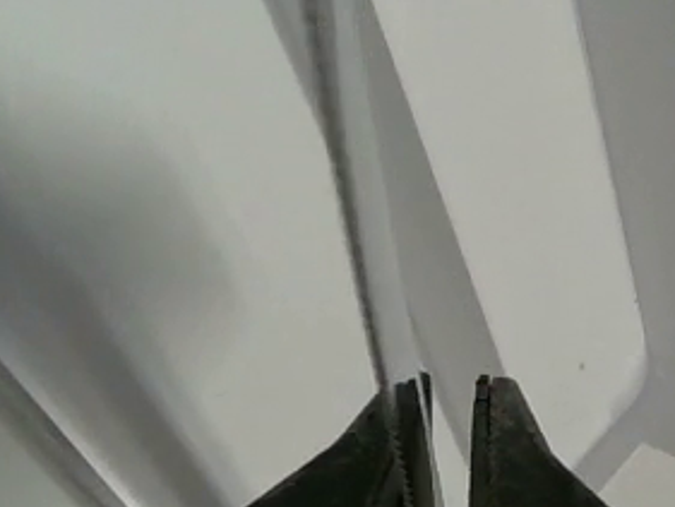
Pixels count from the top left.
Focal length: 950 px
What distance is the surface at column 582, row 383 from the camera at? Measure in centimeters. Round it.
29
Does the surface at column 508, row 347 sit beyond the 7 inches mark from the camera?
yes
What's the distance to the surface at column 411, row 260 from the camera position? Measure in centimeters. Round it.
23
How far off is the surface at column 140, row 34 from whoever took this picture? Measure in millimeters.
168
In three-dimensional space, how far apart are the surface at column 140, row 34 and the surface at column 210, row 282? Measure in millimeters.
49
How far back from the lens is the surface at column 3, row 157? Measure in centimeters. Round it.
16
